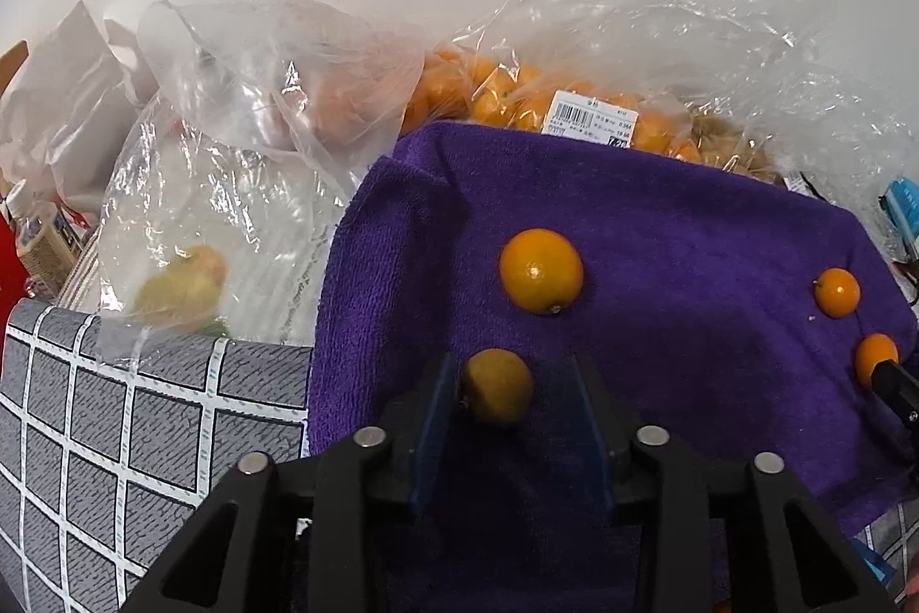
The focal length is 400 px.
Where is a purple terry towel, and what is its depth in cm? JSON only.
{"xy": [679, 225], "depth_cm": 21.7}
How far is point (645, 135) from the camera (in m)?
0.242
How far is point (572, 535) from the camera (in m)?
0.105
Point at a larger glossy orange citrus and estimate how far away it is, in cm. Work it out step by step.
Location: (541, 270)
Endpoints: (516, 234), (565, 308)
Size in the image = sqrt((565 - 516)^2 + (308 - 234)^2) = 89 px
True size ≈ 3.4 cm
Distance = focal length * true size / size in the image = 400 * 3.4 / 89 = 15.3 cm
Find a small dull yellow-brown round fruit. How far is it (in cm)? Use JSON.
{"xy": [498, 387], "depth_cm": 11.7}
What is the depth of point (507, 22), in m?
0.236
